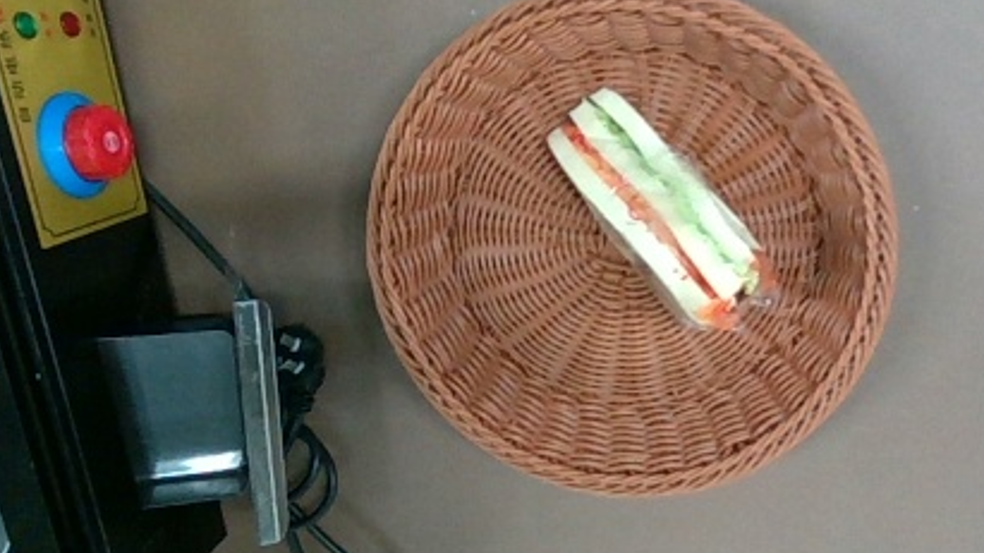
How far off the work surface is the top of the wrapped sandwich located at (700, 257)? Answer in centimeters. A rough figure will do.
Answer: 13 centimeters
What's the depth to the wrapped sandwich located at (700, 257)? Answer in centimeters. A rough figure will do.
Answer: 44 centimeters
